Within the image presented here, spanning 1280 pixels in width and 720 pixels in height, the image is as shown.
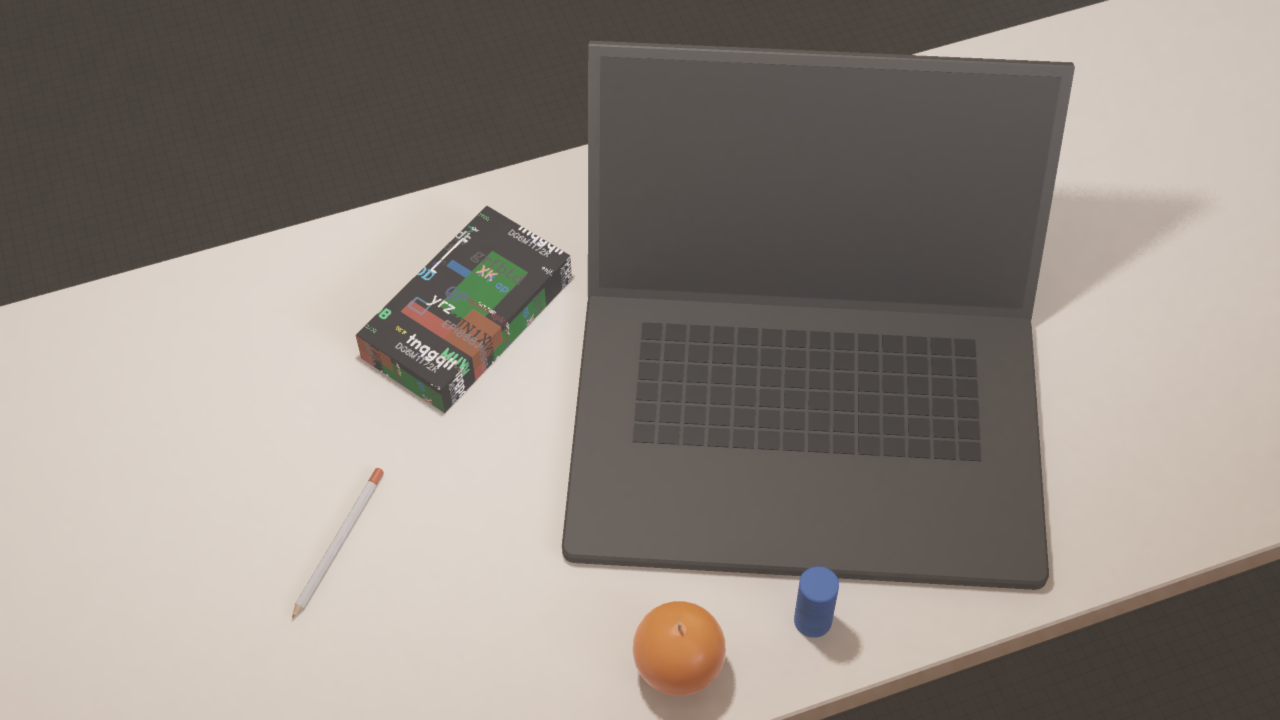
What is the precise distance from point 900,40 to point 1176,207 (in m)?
1.127

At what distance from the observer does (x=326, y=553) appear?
4.169 feet

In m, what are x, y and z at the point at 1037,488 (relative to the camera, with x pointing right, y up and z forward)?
(0.296, -0.096, 1.291)

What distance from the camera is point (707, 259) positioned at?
4.483ft

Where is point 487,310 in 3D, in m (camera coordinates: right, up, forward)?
(-0.120, 0.039, 1.358)

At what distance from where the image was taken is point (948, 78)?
4.159 feet

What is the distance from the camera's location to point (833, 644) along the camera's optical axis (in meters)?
1.235

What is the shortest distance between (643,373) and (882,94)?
0.281 meters

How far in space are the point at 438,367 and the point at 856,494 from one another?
0.332 metres

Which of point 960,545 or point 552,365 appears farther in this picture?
point 552,365

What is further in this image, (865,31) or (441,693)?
(865,31)

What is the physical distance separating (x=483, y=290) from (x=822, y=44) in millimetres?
1285

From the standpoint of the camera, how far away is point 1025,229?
1.333 metres

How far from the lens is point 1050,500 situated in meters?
1.299

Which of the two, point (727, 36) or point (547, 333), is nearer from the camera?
point (547, 333)

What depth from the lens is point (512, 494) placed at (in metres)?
1.305

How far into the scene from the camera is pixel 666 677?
3.855 feet
